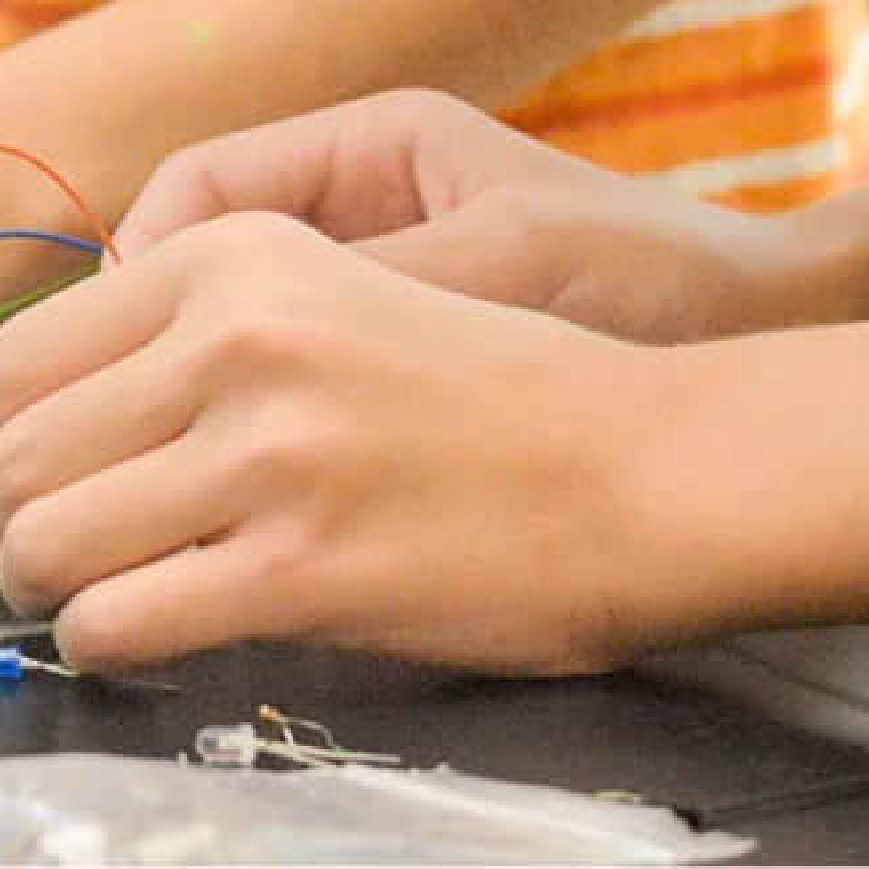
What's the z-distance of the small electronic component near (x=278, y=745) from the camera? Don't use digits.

forty-seven centimetres

